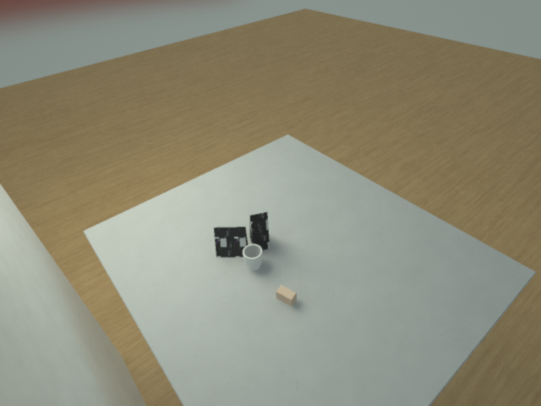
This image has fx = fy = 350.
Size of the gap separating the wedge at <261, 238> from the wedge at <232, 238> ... 1.3 centimetres
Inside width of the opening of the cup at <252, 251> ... 4.6 centimetres
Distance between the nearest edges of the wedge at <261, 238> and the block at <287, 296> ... 15.4 centimetres
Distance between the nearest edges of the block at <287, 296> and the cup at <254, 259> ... 9.2 centimetres
